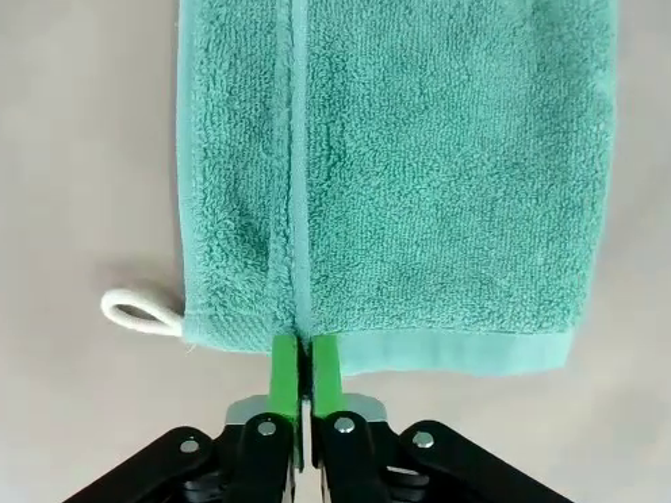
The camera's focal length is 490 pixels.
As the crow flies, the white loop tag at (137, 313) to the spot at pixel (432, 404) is 0.141 meters.
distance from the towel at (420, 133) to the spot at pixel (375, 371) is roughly 0.095 meters
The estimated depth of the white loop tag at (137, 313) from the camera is 0.178 meters.
